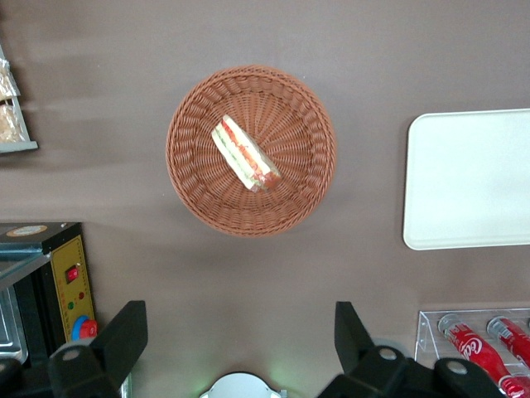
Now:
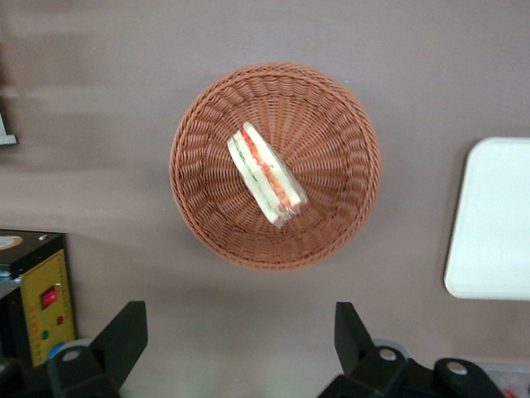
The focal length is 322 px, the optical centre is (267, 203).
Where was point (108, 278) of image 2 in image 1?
[119, 258]
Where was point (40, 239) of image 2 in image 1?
[62, 226]
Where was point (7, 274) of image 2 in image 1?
[40, 250]
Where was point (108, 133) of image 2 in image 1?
[113, 133]
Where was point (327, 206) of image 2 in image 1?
[298, 180]
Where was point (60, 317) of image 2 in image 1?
[81, 293]
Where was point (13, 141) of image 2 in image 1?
[35, 146]
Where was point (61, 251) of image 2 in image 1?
[79, 236]
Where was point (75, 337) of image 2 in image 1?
[94, 311]
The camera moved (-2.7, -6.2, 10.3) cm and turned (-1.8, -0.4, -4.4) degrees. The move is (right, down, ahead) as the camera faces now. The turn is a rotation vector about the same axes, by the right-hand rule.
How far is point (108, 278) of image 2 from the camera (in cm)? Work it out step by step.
Same point in image 1: (119, 258)
Lens distortion: small
Corrected for the turn = (119, 258) rotated by (1.8, 0.4, 4.4) degrees = (119, 236)
Shift in y = 236 - 278 = -42 px
Pixels from centre = 236 - 203 = 33 px
Depth = (focal length * move down - pixels from centre * move ahead) / shift = (322 * (-6.2) - 33 * 10.3) / (-42) = (-1996.4 - 339.9) / (-42) = -2336.3 / (-42) = 55.6 cm
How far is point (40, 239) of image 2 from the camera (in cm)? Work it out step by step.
Same point in image 1: (62, 226)
Lens distortion: small
Corrected for the turn = (62, 226) rotated by (1.8, 0.4, 4.4) degrees = (65, 200)
Shift in y = 200 - 239 = -39 px
Pixels from centre = 200 - 203 = -3 px
Depth = (focal length * move down - pixels from centre * move ahead) / shift = (322 * (-6.2) - (-3) * 10.3) / (-39) = (-1996.4 - (-30.9)) / (-39) = -1965.5 / (-39) = 50.4 cm
